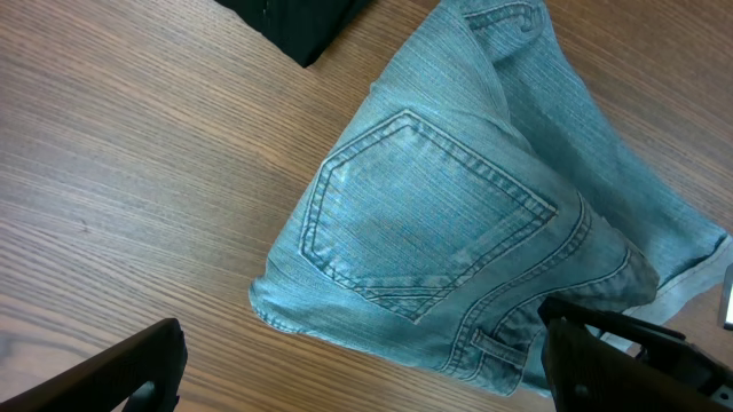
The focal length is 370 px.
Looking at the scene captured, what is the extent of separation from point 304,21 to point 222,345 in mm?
267

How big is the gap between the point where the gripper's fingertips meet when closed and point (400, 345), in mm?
195

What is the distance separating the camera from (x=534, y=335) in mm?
279

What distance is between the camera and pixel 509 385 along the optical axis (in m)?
0.285

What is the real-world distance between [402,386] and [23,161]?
0.348m

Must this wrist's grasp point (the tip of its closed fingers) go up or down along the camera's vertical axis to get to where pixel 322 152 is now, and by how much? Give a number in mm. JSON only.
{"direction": "up", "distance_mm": 71}

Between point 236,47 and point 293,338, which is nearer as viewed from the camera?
point 236,47

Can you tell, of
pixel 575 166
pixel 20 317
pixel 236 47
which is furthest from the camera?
pixel 20 317

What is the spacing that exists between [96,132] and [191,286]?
5.16 inches

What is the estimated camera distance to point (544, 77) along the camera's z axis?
23.9cm

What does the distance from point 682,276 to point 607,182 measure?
0.376 feet

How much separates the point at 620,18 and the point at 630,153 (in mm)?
90

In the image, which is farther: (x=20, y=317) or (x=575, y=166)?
(x=20, y=317)

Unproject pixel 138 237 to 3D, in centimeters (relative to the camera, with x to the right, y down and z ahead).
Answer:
(-17.4, 2.3, 27.8)

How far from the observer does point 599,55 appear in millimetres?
240

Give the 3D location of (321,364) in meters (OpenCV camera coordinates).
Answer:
(-0.042, 0.141, 0.332)

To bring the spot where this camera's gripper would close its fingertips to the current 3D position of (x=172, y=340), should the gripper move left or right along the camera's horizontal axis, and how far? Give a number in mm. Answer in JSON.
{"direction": "left", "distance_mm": 47}

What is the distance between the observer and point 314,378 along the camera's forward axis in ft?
1.111

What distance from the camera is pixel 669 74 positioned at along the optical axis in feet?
0.809

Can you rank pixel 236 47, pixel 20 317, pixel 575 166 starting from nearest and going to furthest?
pixel 236 47, pixel 575 166, pixel 20 317

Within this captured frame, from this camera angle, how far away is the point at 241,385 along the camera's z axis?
340 millimetres

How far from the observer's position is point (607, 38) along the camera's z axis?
0.236 metres

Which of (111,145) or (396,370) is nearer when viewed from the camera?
(111,145)

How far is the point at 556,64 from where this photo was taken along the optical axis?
23.6cm

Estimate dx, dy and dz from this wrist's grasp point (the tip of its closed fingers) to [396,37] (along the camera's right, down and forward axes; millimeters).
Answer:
(19, -140, 137)

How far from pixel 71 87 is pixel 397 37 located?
21.1 cm

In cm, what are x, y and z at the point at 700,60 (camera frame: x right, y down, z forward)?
(22.0, -9.7, 24.3)
